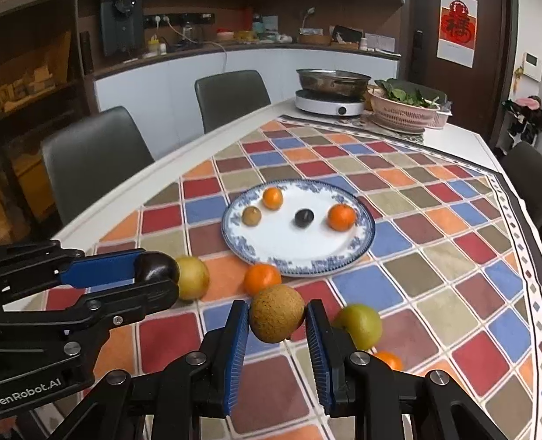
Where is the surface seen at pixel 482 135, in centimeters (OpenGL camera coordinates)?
(185.7, 78.2, -176.5)

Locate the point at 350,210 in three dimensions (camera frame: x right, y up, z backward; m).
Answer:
(0.110, 0.014, -0.366)

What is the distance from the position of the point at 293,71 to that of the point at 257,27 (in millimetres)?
634

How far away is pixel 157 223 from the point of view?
40.3 cm

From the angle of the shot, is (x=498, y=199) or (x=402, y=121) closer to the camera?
(x=498, y=199)

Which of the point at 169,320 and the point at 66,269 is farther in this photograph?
the point at 169,320

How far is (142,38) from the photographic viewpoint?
3.717ft

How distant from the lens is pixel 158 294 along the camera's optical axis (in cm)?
12.4

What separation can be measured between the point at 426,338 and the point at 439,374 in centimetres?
22.7

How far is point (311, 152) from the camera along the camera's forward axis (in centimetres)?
60.9

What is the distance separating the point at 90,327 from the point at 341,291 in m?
0.264

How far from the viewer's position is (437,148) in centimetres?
68.9

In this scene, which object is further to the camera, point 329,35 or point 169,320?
point 329,35

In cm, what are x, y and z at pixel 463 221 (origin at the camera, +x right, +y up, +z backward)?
(34.7, 0.2, -39.7)

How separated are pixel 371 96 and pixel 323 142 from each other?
288mm

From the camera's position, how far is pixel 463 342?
223 mm

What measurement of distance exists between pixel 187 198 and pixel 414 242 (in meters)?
0.379

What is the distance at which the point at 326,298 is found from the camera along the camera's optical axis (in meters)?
0.288

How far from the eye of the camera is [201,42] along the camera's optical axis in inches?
52.74

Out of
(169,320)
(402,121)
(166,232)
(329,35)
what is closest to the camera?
(169,320)

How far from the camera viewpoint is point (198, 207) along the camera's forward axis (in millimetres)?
436

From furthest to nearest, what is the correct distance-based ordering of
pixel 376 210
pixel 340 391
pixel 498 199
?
pixel 498 199 → pixel 376 210 → pixel 340 391

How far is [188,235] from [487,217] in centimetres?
54.8
